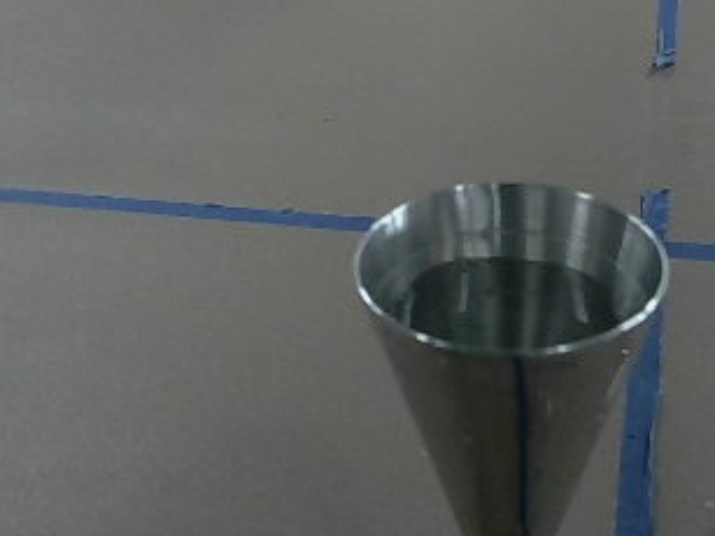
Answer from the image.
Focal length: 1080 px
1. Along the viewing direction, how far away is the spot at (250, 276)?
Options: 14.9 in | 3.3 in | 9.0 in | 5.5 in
14.9 in
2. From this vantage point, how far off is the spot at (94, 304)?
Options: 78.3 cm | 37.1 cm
37.1 cm
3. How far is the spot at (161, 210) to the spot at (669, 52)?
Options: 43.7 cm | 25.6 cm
25.6 cm
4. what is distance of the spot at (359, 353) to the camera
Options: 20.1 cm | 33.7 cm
33.7 cm
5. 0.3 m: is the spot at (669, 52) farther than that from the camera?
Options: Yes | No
Yes
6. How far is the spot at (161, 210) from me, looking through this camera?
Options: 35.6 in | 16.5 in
16.5 in
